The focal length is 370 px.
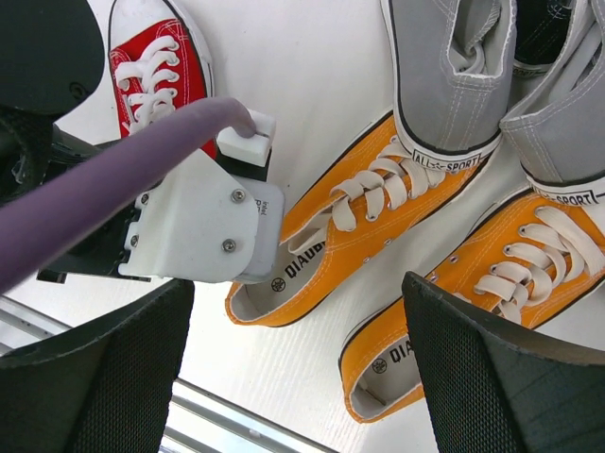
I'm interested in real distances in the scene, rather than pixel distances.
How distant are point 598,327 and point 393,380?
0.158 meters

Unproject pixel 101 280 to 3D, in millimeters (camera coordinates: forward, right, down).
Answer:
(344, -186, 50)

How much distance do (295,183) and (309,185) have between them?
0.041ft

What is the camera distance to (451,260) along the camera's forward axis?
25.8cm

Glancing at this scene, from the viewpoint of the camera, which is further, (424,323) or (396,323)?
(396,323)

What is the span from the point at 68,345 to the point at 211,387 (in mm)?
272

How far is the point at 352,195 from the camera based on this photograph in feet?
0.775

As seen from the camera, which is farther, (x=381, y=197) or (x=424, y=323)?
(x=381, y=197)

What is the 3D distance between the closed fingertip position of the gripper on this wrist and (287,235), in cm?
11.0

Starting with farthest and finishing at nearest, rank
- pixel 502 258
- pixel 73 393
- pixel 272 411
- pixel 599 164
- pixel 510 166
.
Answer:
pixel 272 411 → pixel 510 166 → pixel 502 258 → pixel 599 164 → pixel 73 393

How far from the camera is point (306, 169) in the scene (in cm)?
31.7

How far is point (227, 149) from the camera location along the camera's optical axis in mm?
141

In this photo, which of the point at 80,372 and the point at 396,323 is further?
the point at 396,323

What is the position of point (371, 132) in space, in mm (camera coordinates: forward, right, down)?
(281, 53, -72)

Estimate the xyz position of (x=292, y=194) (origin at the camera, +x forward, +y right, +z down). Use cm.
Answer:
(31.8, -0.7, -2.8)

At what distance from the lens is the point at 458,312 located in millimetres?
98

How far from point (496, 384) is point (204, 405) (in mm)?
303

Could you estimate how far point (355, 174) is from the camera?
0.878 feet

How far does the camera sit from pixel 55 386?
0.065 metres

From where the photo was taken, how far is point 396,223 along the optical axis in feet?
0.832

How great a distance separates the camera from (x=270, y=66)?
0.326 m

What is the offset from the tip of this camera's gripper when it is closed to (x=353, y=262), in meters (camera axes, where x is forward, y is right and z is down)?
(0.106, 0.038, 0.004)

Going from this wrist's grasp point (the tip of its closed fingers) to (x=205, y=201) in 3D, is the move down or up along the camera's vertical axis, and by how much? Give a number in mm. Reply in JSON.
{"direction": "up", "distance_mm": 30}

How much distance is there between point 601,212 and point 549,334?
4.03 inches

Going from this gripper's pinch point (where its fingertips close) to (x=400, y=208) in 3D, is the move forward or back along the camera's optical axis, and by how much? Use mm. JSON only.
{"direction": "forward", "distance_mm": 101}

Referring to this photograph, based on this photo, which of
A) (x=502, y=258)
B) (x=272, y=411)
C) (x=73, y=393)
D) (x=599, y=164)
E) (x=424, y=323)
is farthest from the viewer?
(x=272, y=411)

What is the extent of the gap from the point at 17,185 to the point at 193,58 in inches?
8.58
